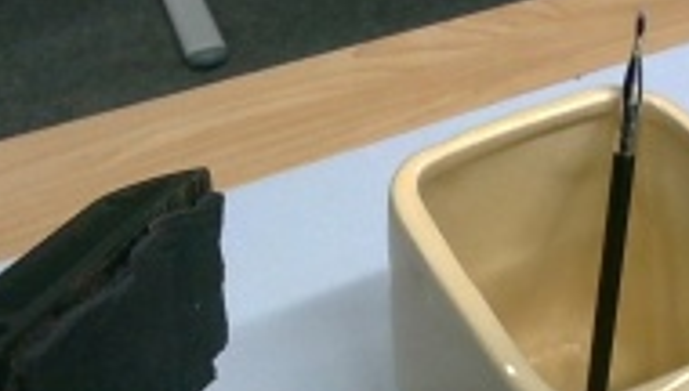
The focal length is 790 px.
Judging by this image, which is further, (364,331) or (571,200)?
(364,331)

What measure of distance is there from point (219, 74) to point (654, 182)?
4.191ft

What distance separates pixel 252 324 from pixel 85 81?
1.237 metres

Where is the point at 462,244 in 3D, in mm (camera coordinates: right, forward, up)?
(32, 212, -13)

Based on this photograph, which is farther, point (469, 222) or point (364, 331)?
point (364, 331)

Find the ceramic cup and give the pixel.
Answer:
[614,331]

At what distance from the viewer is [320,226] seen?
1.061 ft

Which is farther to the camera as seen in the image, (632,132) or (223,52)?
(223,52)

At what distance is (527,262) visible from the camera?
0.760ft

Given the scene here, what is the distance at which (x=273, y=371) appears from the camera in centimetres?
27.9

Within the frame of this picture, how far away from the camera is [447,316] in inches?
6.44

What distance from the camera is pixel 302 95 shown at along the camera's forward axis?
0.412 metres

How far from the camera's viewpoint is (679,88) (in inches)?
14.40

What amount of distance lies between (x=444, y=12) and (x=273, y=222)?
4.134 feet

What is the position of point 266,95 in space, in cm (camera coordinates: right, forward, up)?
(-3.8, 41.5, 5.1)

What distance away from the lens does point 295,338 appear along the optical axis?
0.944 ft

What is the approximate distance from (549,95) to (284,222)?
14.2 centimetres

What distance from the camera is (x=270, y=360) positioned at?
0.283 m
